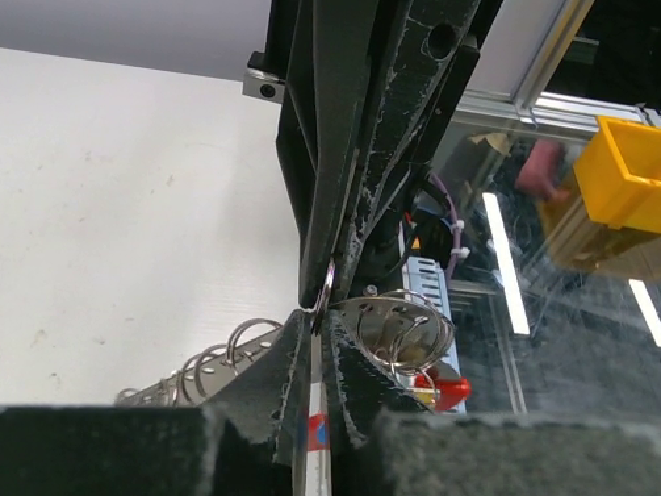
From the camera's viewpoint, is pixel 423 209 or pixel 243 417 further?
pixel 423 209

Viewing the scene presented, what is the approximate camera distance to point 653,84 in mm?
1752

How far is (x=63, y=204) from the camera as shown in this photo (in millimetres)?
507

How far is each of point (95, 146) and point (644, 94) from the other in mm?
1829

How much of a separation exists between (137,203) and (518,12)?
539 mm

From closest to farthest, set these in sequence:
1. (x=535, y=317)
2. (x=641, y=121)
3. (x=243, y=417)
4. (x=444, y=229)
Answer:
1. (x=243, y=417)
2. (x=535, y=317)
3. (x=444, y=229)
4. (x=641, y=121)

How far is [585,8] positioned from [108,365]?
69.6 cm

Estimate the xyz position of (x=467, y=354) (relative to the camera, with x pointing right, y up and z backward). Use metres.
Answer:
(0.127, -0.100, -0.482)

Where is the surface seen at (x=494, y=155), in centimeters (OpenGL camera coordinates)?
(21.8, 12.2, -68.9)

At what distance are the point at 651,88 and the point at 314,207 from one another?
2.005 m

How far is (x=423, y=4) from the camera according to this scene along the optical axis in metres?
0.132

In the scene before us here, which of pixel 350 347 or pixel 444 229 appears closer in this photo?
pixel 350 347

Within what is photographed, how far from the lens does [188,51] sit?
2.338 feet

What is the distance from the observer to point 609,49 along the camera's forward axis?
185.4cm

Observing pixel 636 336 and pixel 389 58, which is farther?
pixel 636 336

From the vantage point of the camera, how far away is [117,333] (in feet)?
1.414

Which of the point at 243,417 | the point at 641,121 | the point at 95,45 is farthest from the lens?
the point at 641,121

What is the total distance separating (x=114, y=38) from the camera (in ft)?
2.283

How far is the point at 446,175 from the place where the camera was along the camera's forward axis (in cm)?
64.3

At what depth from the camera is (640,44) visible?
179.7cm

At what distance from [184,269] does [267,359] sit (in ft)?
1.313

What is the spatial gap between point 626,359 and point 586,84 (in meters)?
1.860

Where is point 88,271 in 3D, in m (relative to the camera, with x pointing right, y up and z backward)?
(-0.221, -0.022, -0.463)
